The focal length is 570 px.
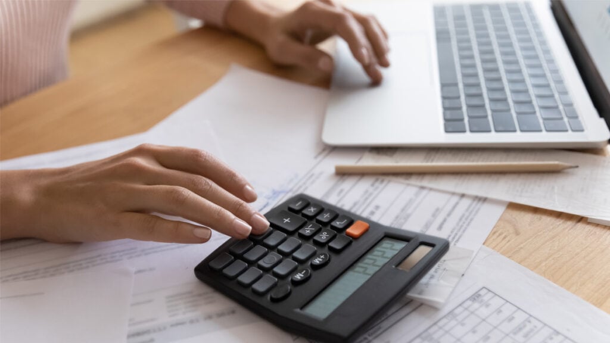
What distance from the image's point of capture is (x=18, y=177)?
62cm

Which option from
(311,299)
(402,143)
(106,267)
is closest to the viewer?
(311,299)

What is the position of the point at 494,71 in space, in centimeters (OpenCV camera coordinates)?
(25, -13, 75)

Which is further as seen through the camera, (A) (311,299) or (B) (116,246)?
(B) (116,246)

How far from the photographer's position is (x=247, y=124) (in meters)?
0.75

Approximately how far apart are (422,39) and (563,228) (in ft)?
1.40

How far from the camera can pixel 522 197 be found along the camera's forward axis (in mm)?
567

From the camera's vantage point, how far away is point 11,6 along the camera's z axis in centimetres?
88

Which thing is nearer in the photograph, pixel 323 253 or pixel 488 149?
pixel 323 253

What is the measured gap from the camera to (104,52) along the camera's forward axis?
2.47 meters

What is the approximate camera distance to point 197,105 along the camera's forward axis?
0.79 m

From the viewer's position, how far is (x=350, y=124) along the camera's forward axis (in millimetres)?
704

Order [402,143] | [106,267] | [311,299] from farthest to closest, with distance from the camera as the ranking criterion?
[402,143] → [106,267] → [311,299]

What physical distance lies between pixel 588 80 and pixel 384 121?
253mm

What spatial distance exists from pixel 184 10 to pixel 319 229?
0.65 m

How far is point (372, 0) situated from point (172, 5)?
0.37 m

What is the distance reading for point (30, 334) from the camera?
18.9 inches

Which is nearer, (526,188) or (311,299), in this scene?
(311,299)

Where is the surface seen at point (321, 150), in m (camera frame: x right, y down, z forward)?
(0.02, -0.03, 0.68)

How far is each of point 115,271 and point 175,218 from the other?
3.2 inches

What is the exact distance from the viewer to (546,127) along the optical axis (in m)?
0.63

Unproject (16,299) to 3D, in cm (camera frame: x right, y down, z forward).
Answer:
(-26, 12, 52)

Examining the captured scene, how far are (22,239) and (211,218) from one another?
0.22 metres
